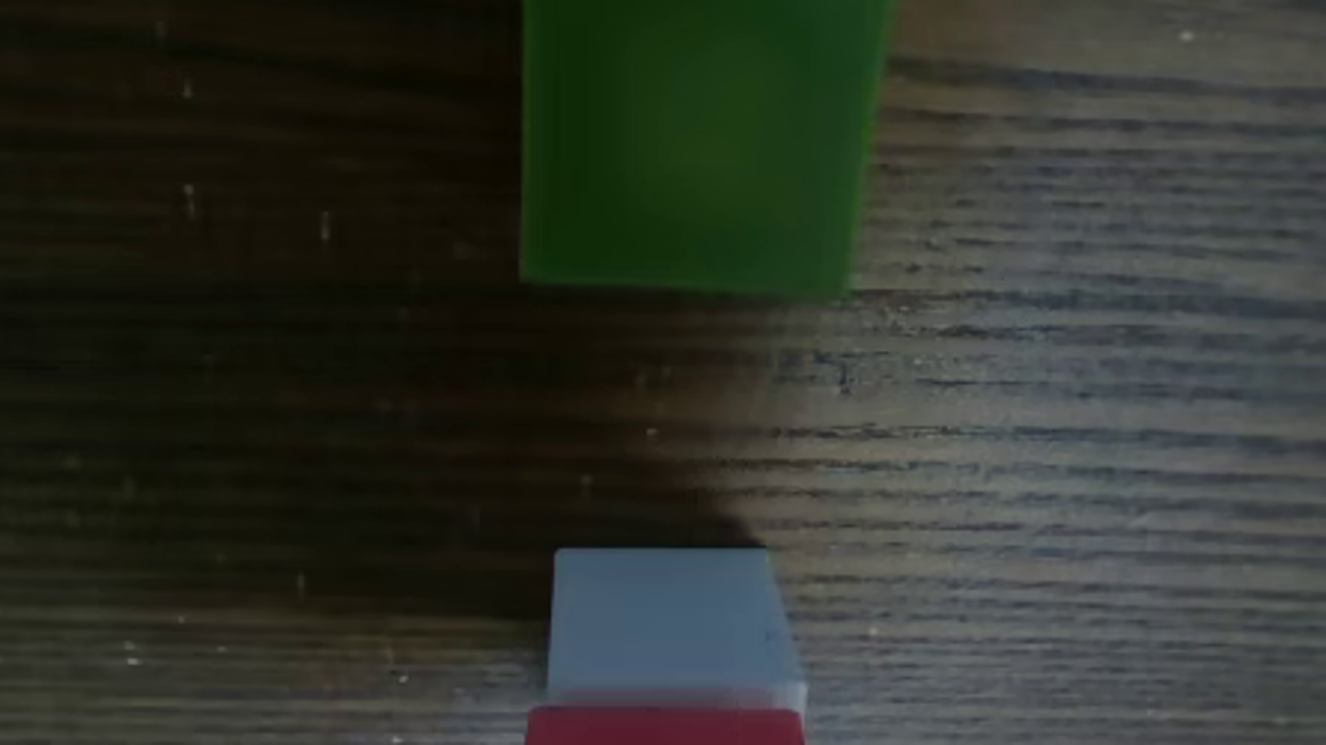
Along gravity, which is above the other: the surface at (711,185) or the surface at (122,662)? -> the surface at (711,185)
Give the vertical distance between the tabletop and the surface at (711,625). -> ~0.7 in
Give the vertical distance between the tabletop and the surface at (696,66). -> ~1.2 in
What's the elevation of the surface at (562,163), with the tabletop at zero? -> ~1.1 in
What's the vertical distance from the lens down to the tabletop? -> ~4.0 in
